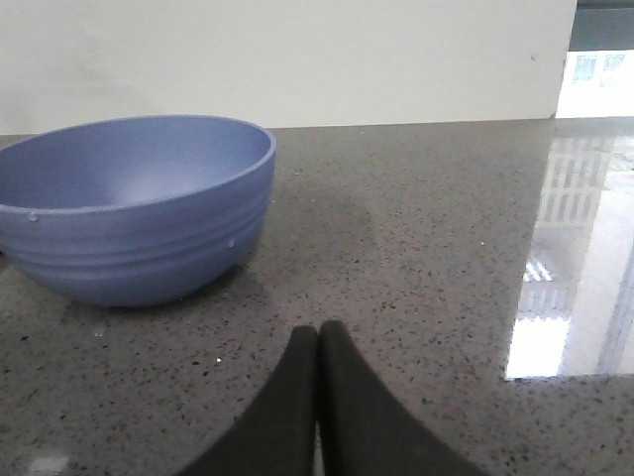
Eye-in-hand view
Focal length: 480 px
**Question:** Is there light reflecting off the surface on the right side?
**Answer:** Yes, bright reflections show on the glossy surface at the right.

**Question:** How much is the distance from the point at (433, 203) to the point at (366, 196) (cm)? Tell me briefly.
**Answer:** approx 5.2 centimeters

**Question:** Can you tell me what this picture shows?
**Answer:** A blue bowl sits at the left of a shiny speckled countertop, with a pale wall behind it and the dark tip of a gripper at the bottom edge.

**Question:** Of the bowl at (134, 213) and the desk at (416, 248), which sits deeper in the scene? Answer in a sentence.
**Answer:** It would be the desk.

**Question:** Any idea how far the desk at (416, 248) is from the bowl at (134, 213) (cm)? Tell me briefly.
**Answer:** Looks like 17.6 centimeters.

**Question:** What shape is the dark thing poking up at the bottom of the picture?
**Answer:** It is roughly triangular, narrowing to a point at the top.

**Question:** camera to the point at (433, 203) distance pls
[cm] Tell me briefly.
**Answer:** Maybe 36.6 centimeters.

